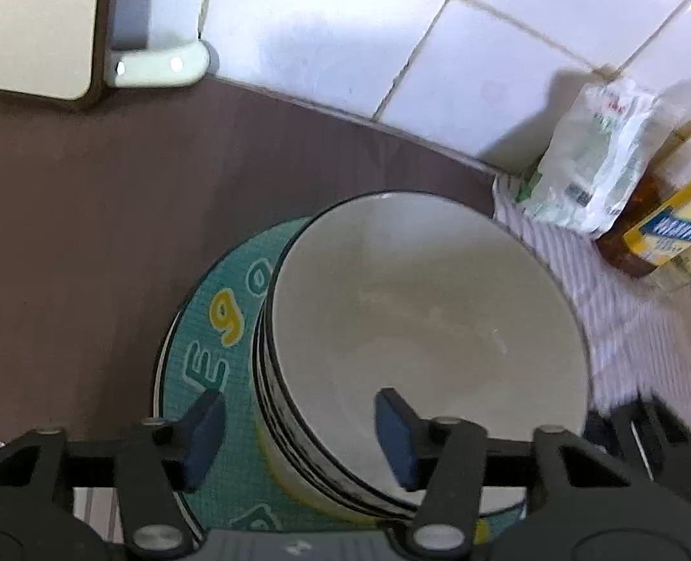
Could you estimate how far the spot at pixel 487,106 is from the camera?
34.4 cm
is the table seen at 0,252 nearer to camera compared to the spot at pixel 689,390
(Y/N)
Y
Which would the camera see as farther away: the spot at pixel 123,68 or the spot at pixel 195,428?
the spot at pixel 123,68
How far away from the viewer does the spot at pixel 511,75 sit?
31.6 cm
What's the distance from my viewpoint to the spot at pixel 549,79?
31.5 cm
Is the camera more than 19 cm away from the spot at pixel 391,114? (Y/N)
Y
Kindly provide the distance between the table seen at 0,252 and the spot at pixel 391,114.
28.7 cm
